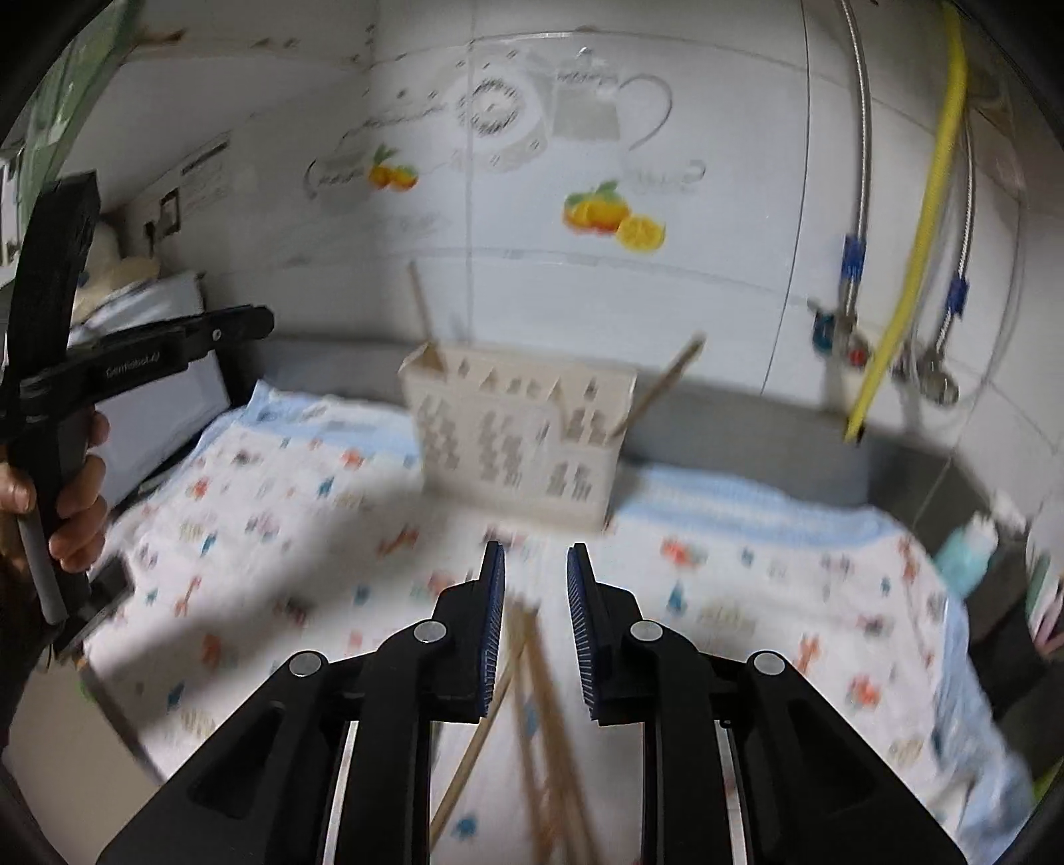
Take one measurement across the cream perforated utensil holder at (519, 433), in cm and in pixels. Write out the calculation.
Physical size ≈ 14.2 cm
Opposite edges: (495, 505), (521, 354)
Size in pixels = √((521 − 495)² + (505 − 354)²) = 153 px
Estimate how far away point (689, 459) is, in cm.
43.9
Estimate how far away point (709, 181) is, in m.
0.291
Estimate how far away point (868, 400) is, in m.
0.333
